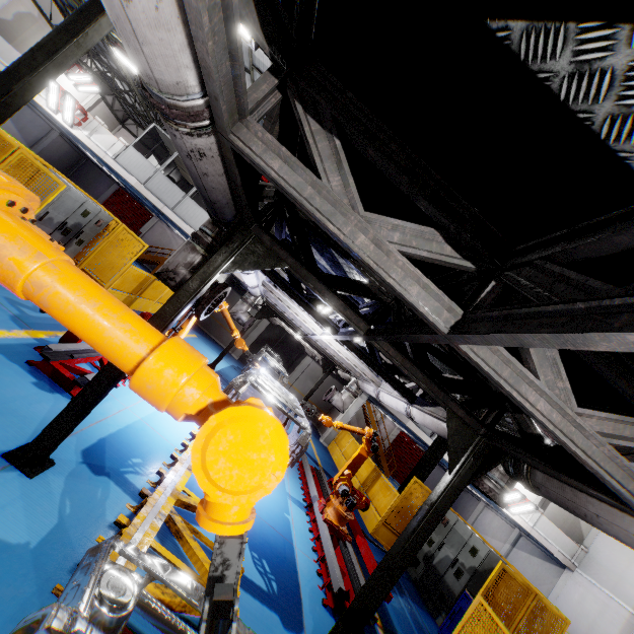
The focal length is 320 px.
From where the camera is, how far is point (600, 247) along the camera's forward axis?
158 cm

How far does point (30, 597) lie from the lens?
242 cm

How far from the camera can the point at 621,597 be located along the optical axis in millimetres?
17142

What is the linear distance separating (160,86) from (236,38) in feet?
1.73

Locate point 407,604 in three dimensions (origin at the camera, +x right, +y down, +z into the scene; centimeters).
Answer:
(212, 674, 766)

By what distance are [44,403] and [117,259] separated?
6525 millimetres

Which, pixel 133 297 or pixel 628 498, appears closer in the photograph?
pixel 628 498

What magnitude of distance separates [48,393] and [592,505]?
6.41 meters

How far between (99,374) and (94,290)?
317 cm

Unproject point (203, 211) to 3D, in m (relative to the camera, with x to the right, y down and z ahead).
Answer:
(-6.24, -5.79, 17.77)

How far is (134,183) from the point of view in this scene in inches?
683

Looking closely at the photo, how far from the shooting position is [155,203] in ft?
57.2

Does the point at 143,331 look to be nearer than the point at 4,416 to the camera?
Yes

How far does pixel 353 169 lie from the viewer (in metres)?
2.86

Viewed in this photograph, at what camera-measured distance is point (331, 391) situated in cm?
1088

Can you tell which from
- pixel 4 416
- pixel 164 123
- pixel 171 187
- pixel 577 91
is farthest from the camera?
pixel 171 187

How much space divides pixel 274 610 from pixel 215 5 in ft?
19.2

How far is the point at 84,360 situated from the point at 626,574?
27.3m

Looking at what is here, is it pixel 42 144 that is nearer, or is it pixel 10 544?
pixel 10 544

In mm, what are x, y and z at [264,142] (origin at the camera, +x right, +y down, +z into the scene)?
(-342, -1134, 2103)

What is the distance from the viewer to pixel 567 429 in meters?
2.29

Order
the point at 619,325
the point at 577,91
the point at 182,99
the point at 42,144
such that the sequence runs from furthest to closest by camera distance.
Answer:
the point at 42,144
the point at 182,99
the point at 577,91
the point at 619,325

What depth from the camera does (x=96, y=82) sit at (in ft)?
81.0
